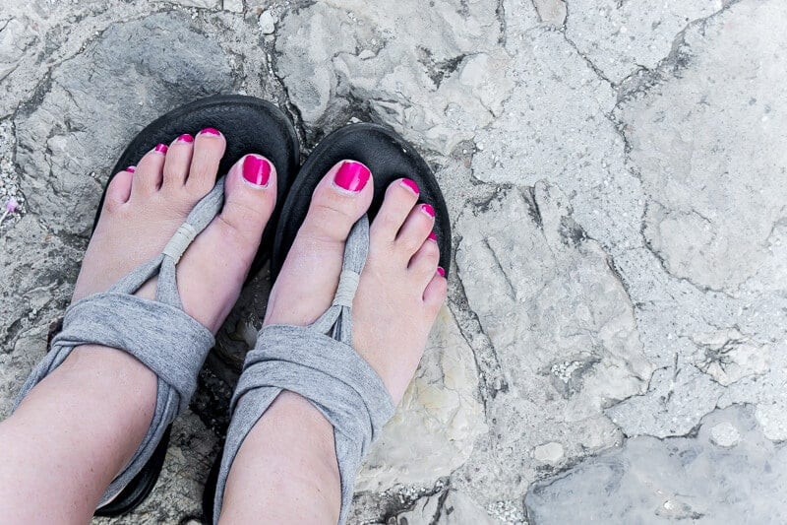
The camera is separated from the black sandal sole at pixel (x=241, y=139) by 22 inches.
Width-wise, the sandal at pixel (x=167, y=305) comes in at 4 inches.
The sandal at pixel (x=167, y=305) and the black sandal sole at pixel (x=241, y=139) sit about 4 inches from each other.
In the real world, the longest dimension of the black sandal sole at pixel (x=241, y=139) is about 10 inches.
